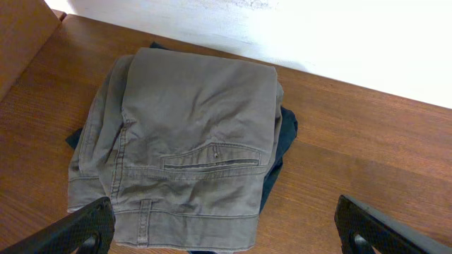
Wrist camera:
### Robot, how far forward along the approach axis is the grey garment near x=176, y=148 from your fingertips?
19.2 cm

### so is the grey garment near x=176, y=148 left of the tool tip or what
yes

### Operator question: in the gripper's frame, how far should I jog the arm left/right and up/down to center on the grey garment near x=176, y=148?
6.6 cm left; 8.8 cm down

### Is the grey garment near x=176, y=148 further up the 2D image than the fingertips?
yes

